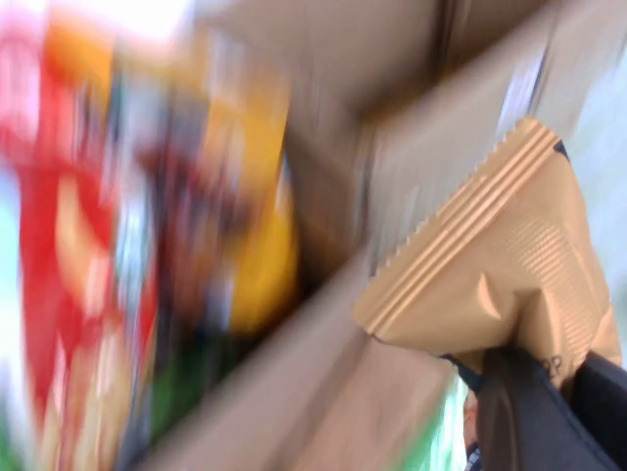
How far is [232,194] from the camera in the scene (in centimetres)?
31.8

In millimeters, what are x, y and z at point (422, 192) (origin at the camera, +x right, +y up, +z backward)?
(67, 30, -352)

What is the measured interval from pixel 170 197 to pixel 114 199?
40mm

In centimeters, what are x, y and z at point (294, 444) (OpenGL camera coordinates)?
(-0.9, -11.7, -34.6)

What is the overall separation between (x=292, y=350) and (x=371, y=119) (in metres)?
0.320

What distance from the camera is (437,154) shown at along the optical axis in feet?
1.126

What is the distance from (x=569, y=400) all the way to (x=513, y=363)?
0.039ft

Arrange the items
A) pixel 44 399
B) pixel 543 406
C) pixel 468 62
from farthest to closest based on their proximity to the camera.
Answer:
pixel 468 62
pixel 44 399
pixel 543 406

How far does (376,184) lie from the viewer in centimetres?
31.2

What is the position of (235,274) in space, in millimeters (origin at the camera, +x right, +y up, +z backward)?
(-42, -17, -331)

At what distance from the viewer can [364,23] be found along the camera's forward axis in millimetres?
507

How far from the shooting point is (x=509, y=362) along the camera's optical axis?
102mm

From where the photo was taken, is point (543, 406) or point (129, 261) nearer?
point (543, 406)

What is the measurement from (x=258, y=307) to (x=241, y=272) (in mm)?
26

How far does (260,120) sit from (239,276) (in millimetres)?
87

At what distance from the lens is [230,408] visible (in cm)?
27.7

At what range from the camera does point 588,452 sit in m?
0.076

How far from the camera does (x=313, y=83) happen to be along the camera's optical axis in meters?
0.505

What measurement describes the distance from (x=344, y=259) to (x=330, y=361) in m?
0.060

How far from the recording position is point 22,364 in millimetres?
258

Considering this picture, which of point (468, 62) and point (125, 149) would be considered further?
point (468, 62)

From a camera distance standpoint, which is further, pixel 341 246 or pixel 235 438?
pixel 341 246

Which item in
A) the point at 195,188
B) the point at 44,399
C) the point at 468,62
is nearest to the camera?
the point at 44,399
